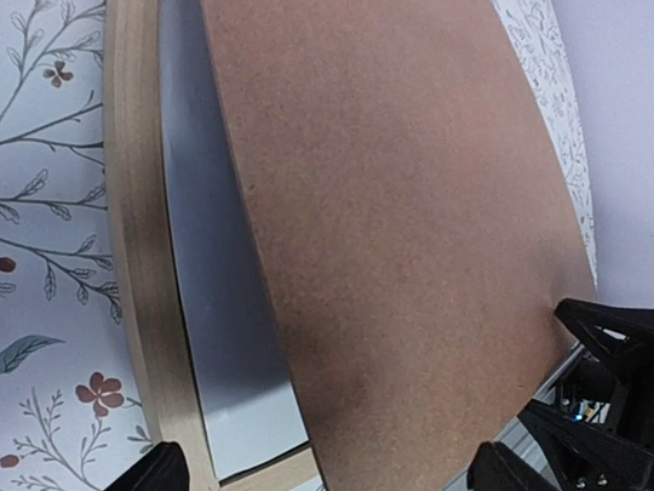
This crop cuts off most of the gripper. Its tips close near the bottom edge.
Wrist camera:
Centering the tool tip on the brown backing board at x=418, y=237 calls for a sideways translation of 3.3cm right.
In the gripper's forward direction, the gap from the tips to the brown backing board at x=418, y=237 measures 8.1cm.
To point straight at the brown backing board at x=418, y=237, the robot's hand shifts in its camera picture up.
